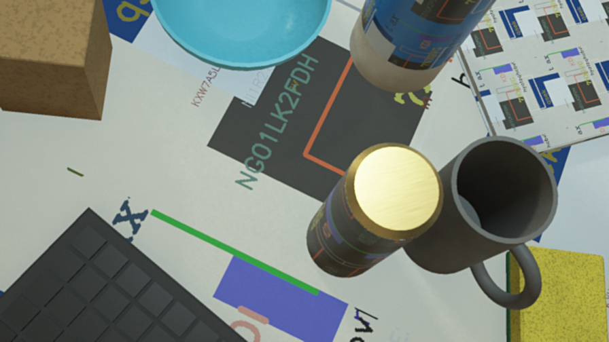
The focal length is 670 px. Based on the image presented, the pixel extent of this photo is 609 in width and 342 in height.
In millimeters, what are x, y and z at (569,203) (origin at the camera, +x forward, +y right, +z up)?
(513, 201, -25)

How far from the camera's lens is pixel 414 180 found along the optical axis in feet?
1.16

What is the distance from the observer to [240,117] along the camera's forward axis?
1.612 ft

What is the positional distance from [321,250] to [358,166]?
3.85 inches

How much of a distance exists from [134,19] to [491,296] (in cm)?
32.3

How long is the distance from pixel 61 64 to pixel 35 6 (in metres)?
0.04

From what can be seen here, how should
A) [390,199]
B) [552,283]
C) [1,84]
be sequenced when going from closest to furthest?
[390,199] → [1,84] → [552,283]

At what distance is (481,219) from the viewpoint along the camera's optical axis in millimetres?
489

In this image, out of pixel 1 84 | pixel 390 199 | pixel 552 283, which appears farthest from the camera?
pixel 552 283

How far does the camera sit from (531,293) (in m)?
0.40

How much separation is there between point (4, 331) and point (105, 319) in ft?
0.19

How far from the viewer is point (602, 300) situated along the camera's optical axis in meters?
0.47

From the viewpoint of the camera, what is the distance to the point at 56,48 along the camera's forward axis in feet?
1.29

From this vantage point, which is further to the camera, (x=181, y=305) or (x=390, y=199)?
(x=181, y=305)

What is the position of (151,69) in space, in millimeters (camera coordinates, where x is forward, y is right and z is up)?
(492, -112, 74)

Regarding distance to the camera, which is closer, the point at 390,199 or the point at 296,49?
the point at 390,199

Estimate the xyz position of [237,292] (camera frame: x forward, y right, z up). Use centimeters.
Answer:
(45.2, -4.5, -8.2)

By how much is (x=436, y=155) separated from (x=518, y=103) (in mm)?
79

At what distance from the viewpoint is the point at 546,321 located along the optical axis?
45.5cm

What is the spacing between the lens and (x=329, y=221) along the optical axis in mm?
392

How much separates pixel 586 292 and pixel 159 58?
346 mm

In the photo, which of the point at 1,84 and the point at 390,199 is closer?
the point at 390,199

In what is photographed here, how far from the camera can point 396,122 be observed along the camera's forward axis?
1.674ft
